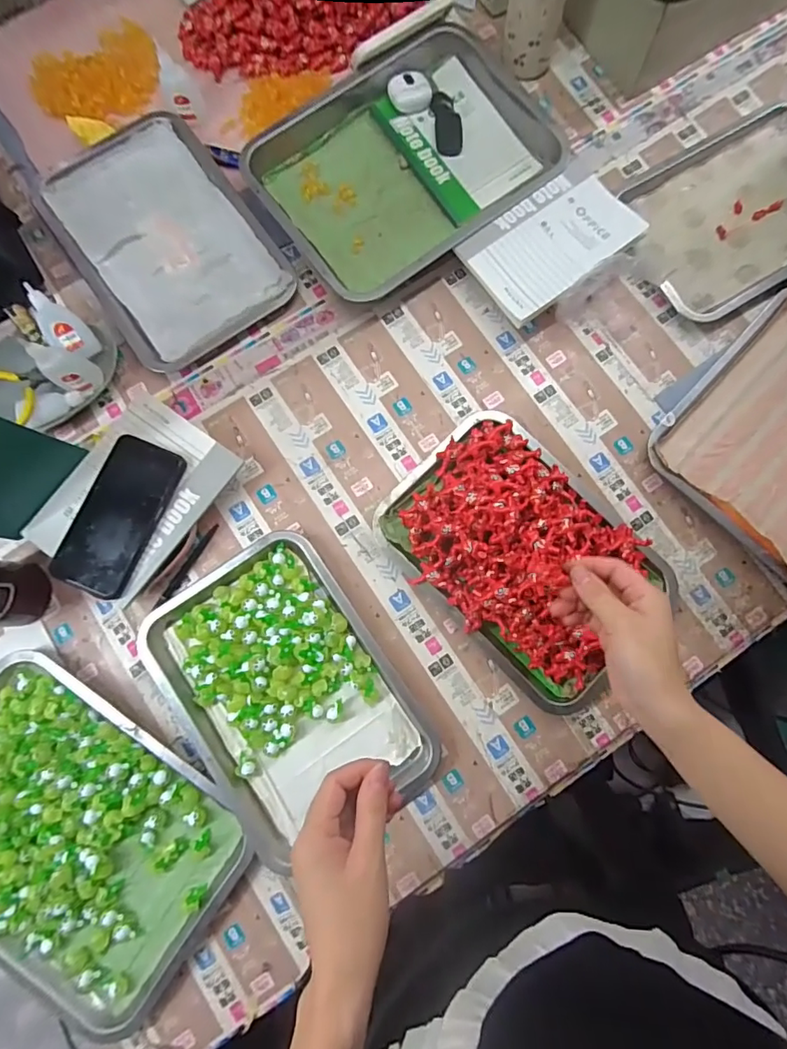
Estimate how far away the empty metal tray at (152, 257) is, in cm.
61.6
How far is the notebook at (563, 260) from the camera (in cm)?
58.9
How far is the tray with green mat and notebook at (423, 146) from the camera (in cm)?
63.0
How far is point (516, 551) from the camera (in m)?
0.501
